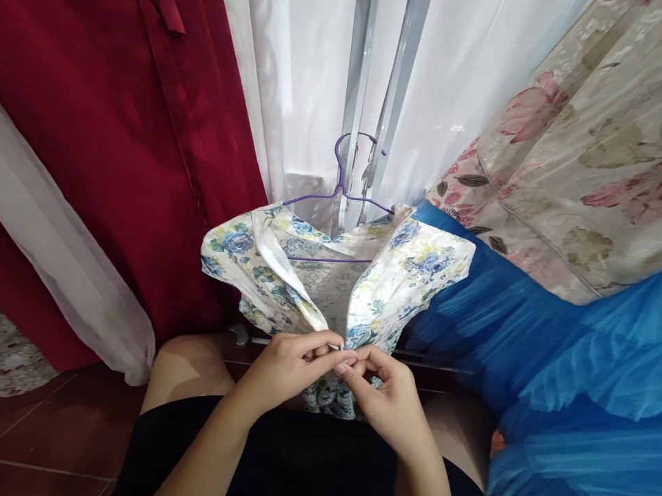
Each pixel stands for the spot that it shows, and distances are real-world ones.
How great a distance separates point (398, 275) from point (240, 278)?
0.770 ft

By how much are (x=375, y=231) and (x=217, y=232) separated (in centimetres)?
22.8

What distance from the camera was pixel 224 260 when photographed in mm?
338

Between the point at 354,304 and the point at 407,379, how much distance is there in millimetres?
118

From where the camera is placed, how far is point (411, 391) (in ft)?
0.761

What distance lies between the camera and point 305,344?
0.235 meters

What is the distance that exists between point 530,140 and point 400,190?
10.45 inches

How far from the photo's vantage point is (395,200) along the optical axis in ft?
1.908

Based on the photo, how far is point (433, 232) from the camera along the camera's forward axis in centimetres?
29.6

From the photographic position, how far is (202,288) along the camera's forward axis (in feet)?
1.907

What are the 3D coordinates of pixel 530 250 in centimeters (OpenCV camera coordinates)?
(28.4, 0.5, 29.7)

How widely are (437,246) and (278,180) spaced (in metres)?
0.444

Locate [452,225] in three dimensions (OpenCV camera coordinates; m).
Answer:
(0.265, -0.065, 0.463)

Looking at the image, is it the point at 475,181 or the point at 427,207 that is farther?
the point at 427,207

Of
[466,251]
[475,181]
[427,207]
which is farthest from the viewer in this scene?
[427,207]

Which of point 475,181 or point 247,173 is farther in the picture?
point 247,173

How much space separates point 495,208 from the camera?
36.0 cm

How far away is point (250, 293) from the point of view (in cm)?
35.0

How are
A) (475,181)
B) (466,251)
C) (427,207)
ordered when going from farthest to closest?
(427,207)
(475,181)
(466,251)

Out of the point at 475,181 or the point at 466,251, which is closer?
the point at 466,251

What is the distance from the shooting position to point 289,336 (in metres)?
0.247

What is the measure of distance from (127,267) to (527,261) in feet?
2.042

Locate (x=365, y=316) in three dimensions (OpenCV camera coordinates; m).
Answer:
(0.042, 0.112, 0.268)
